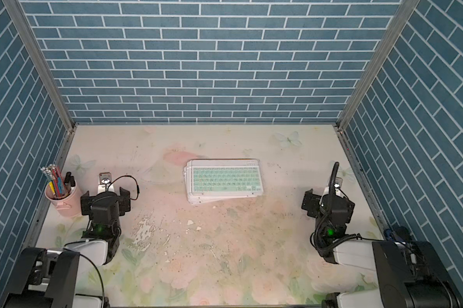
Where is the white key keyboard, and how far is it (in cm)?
(193, 199), 98.6 cm
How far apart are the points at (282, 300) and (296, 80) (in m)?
0.766
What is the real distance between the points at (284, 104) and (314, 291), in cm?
70.7
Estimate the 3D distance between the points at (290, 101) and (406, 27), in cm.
43.7
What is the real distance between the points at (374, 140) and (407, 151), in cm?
17.5
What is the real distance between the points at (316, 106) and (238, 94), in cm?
34.4
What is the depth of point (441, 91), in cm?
77.4
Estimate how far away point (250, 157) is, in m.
1.130
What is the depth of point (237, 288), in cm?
82.4
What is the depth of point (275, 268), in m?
0.857
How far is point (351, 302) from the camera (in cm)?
61.1
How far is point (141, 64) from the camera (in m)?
1.046
